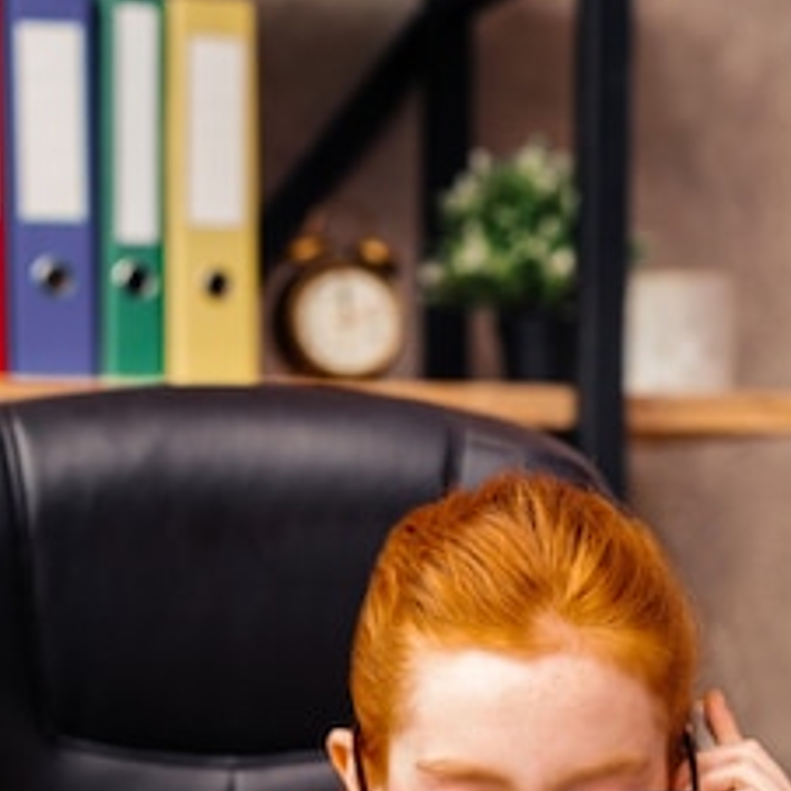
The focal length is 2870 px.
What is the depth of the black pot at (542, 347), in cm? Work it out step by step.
Endpoints: (538, 302), (538, 382)
Actual span ≈ 7.4 cm
Span in pixels = 382 - 302 = 80 px
Distance = focal length × actual span / span in pixels = 2870 × 7.4 / 80 = 265.5 cm
